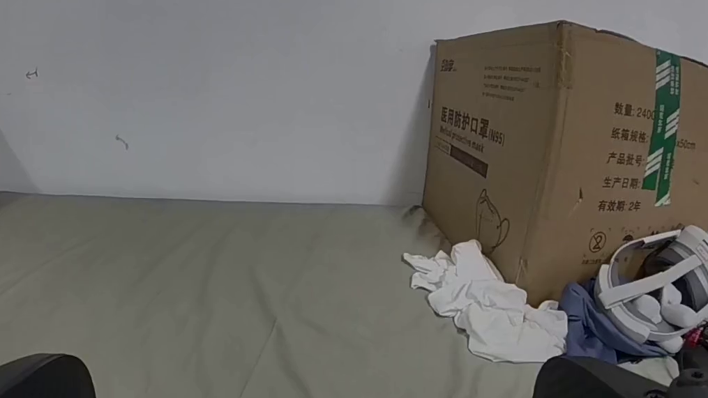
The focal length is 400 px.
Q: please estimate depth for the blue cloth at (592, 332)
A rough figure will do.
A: 19 in
